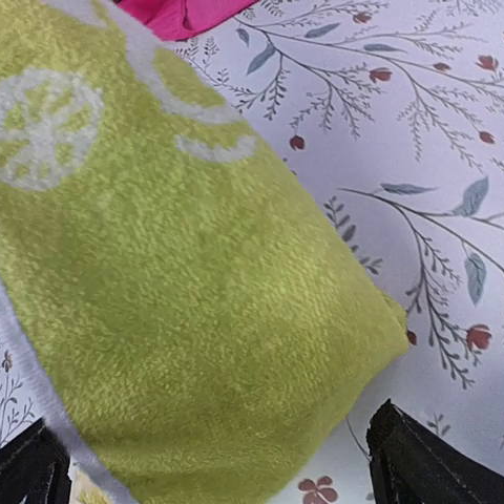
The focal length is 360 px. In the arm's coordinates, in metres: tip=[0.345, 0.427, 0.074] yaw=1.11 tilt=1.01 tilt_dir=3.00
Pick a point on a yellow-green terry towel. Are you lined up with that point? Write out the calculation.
Yellow-green terry towel: pixel (187, 315)
Going straight down, the gripper lands at: (220, 433)
Offset right in the picture ≈ 0.005 m, ignoring height (the point only appears left of the landing spot because of the viewpoint)
Offset up in the picture ≈ 0.027 m
Picture right, in the arm's axes = (cos(yaw), sin(yaw)) = (cos(1.11), sin(1.11)) = (0.445, 0.896)
Picture up, in the arm's axes = (-sin(yaw), cos(yaw)) = (-0.896, 0.445)
Move = offset right × picture right + offset up × picture up = 0.005 × (0.445, 0.896) + 0.027 × (-0.896, 0.445) = (-0.022, 0.016) m
Goal = tip + move = (0.345, 0.427) + (-0.022, 0.016) = (0.323, 0.443) m
Distance to move = √((-0.022)² + 0.016²) = 0.027 m
Lined up (within 0.02 m)? 0.027 ≥ 0.02, so no
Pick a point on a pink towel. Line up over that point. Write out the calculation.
Pink towel: pixel (175, 20)
Going straight down, the gripper lands at: (220, 433)
Offset right in the picture ≈ -0.066 m
Offset up in the picture ≈ 0.386 m
Picture right, in the arm's axes = (cos(yaw), sin(yaw)) = (cos(1.11), sin(1.11)) = (0.445, 0.896)
Picture up, in the arm's axes = (-sin(yaw), cos(yaw)) = (-0.896, 0.445)
Move = offset right × picture right + offset up × picture up = -0.066 × (0.445, 0.896) + 0.386 × (-0.896, 0.445) = (-0.375, 0.113) m
Goal = tip + move = (0.345, 0.427) + (-0.375, 0.113) = (-0.030, 0.540) m
Distance to move = √((-0.375)² + 0.113²) = 0.392 m
Already lined up (within 0.02 m)? 0.392 ≥ 0.02, so no
